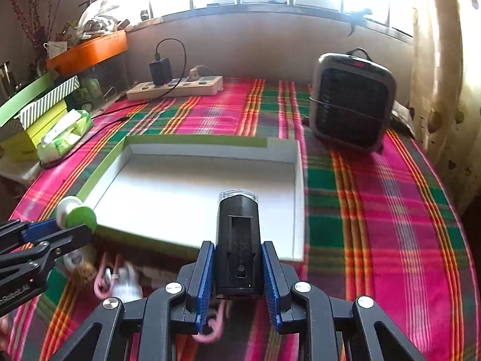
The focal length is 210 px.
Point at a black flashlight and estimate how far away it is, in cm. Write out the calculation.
Location: (237, 238)
Edges: (216, 245), (260, 243)
Size in the image = sqrt((260 - 216)^2 + (245 - 243)^2) = 44 px
Real size: about 2.4 cm
Depth = focal length * real size / size in the image = 210 * 2.4 / 44 = 11.5 cm
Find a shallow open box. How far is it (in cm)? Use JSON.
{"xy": [300, 184], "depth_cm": 18.8}
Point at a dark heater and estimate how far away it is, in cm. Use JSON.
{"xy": [351, 101], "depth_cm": 22.2}
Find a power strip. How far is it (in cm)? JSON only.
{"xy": [178, 91], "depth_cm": 43.6}
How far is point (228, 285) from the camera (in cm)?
10.1
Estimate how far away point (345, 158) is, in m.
0.26
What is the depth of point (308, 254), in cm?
17.6
